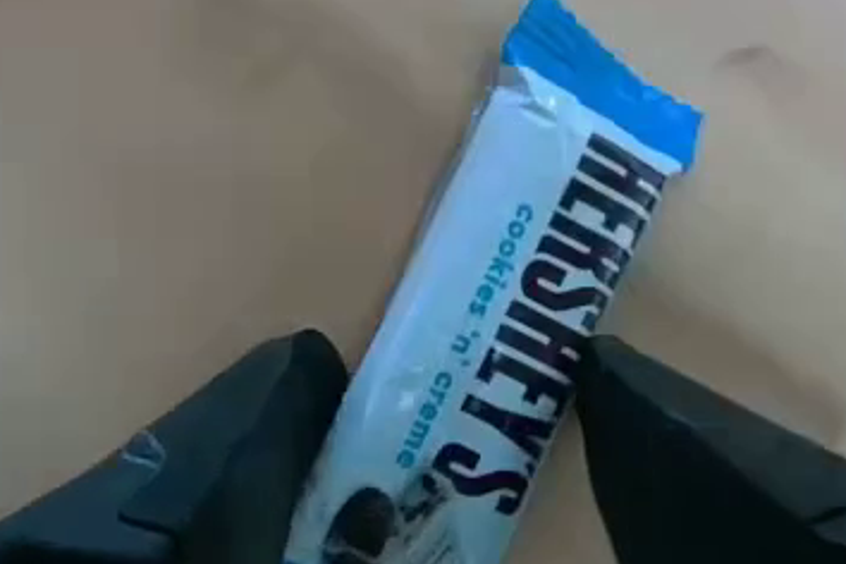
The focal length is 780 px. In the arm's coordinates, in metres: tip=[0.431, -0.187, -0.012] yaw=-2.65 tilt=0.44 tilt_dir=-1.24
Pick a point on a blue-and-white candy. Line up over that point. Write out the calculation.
Blue-and-white candy: at (517, 335)
Going straight down, the gripper lands at: (456, 375)
Offset right in the image ≈ 0.005 m
Offset up in the image ≈ 0.007 m
Image right, in the arm's axes = (cos(yaw), sin(yaw)) = (cos(-2.65), sin(-2.65)) = (-0.882, -0.472)
Image up, in the arm's axes = (-sin(yaw), cos(yaw)) = (0.472, -0.882)
Move = offset right · image right + offset up · image up = 0.005 · (-0.882, -0.472) + 0.007 · (0.472, -0.882) = (-0.001, -0.009) m
Target = tip + move = (0.431, -0.187) + (-0.001, -0.009) = (0.430, -0.196) m
Length of the move = √((-0.001)² + (-0.009)²) = 0.009 m
Lined up to begin with (within 0.02 m)? 0.009 < 0.02, so yes
